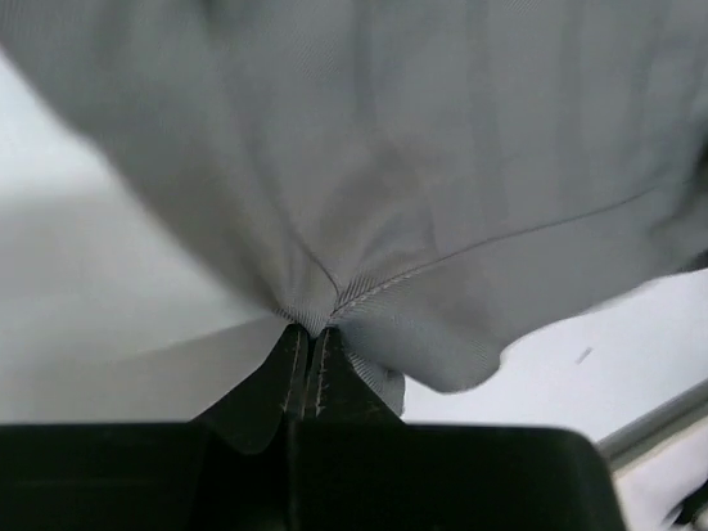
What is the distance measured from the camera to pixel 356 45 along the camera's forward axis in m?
0.15

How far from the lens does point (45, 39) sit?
10.7 centimetres

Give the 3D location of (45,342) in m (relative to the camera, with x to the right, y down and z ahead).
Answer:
(-0.080, 0.020, 0.127)

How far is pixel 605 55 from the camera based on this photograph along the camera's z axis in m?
0.21

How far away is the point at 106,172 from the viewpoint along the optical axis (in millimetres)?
122

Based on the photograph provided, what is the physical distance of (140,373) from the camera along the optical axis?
143mm

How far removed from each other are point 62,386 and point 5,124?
2.70 inches

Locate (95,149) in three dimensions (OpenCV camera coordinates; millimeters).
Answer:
(-62, -28, 119)

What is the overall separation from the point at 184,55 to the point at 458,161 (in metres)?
0.11

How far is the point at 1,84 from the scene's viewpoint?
0.349 ft

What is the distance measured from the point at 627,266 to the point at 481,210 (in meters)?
0.11

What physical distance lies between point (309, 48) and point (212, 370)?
100 millimetres

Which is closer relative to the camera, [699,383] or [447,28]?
[447,28]

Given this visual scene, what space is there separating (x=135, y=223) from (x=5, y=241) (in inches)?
1.17

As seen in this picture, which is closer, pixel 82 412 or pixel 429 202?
pixel 82 412

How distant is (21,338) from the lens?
0.12m

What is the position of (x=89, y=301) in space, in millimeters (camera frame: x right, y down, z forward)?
(-70, 9, 129)

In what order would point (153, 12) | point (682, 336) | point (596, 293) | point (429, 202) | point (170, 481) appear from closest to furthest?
point (170, 481)
point (153, 12)
point (429, 202)
point (596, 293)
point (682, 336)

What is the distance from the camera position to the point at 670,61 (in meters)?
0.23

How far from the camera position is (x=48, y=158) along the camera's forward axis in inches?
4.52

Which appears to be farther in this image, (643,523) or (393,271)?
(643,523)

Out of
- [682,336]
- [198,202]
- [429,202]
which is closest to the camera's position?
[198,202]

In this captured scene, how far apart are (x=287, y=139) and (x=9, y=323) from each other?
8.8 cm
